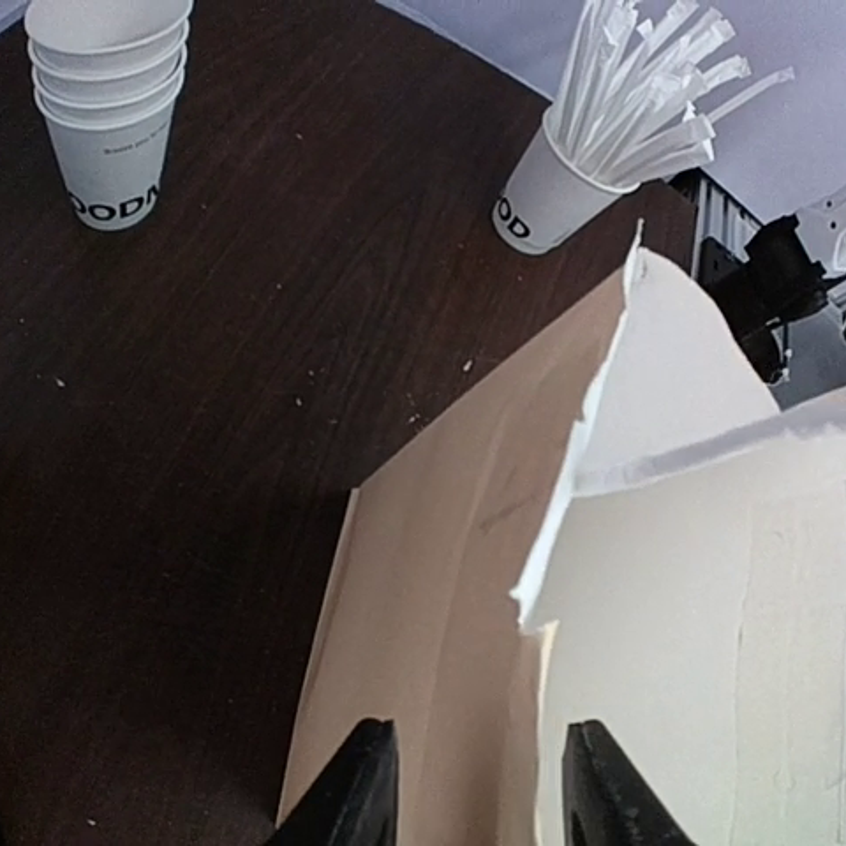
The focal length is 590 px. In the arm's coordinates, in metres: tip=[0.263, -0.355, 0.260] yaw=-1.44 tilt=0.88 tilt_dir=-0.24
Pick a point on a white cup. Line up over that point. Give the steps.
White cup: pixel (549, 201)
Going straight down, the gripper lands at: (302, 684)
Offset right in the image ≈ 0.131 m
Offset up in the image ≈ 0.335 m
Image right, in the arm's axes = (cos(yaw), sin(yaw)) = (cos(-1.44), sin(-1.44)) = (0.130, -0.991)
Image up, in the arm's axes = (-sin(yaw), cos(yaw)) = (0.991, 0.130)
Move = offset right * image right + offset up * image up = 0.131 * (0.130, -0.991) + 0.335 * (0.991, 0.130) = (0.349, -0.086) m
Target = tip + move = (0.263, -0.355) + (0.349, -0.086) = (0.612, -0.441) m
Length of the move = sqrt(0.349^2 + (-0.086)^2) = 0.359 m
Already lined up (within 0.02 m)? 0.359 >= 0.02, so no
